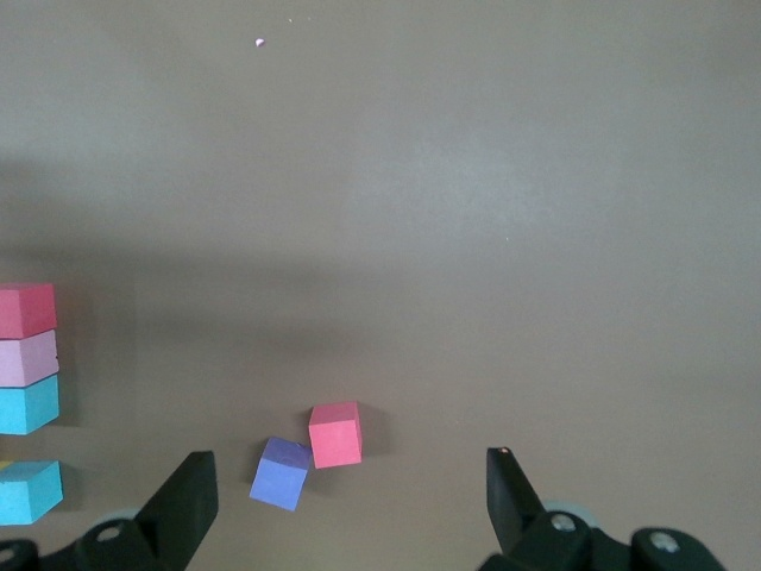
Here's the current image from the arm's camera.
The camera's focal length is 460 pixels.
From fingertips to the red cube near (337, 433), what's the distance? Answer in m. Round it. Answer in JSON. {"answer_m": 0.43}
